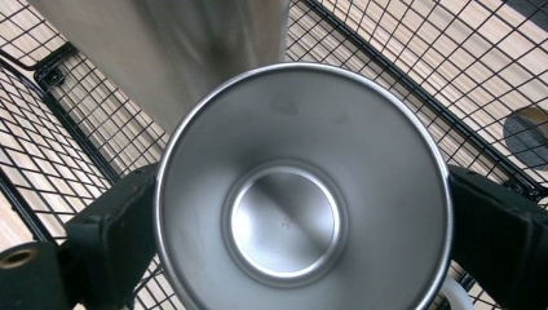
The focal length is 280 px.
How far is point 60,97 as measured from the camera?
8.28 inches

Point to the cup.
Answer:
(284, 218)

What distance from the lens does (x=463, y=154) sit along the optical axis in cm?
19.9

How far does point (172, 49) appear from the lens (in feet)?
0.267

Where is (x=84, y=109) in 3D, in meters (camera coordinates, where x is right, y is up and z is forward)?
(-0.141, 0.034, 0.209)

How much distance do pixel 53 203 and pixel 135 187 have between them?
0.172m

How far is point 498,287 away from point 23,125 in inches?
11.13

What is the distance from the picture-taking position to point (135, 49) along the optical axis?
8.0 centimetres

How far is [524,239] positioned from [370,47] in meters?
0.190

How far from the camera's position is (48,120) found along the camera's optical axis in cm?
20.6

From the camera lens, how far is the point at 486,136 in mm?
202

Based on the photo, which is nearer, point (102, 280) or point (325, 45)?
point (102, 280)

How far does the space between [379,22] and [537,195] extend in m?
0.168

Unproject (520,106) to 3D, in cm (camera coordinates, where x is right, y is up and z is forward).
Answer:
(18.7, 3.7, 21.2)

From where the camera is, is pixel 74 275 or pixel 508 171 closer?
pixel 74 275

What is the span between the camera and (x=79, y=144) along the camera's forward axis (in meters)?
0.200

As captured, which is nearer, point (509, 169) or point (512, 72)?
point (509, 169)

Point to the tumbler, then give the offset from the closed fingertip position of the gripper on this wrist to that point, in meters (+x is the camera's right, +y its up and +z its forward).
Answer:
[175,44], offset (-0.037, 0.038, -0.033)

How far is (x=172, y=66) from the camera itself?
8.9cm
